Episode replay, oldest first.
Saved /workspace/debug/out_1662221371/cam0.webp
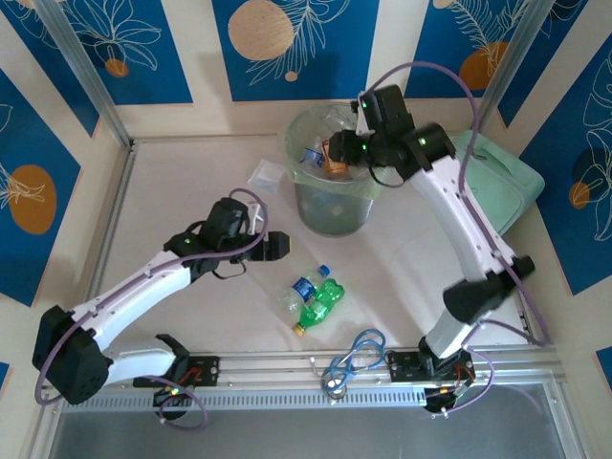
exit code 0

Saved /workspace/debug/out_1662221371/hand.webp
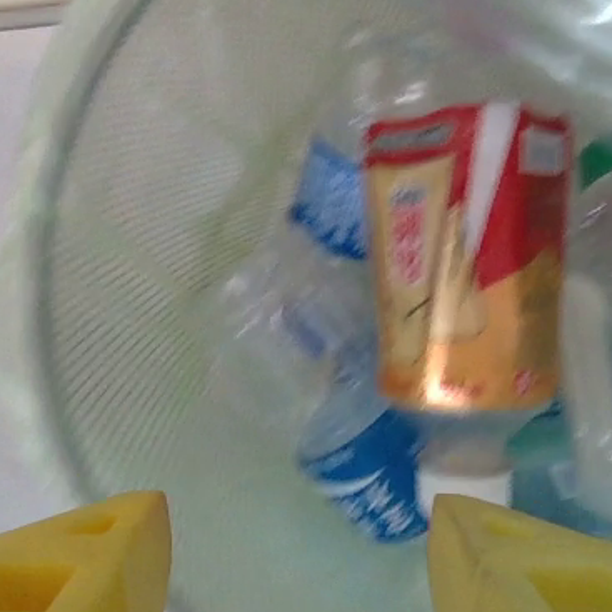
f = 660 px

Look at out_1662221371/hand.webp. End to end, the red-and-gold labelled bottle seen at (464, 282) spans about 0.09 meters.
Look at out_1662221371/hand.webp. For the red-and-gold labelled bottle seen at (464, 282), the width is 0.06 meters.
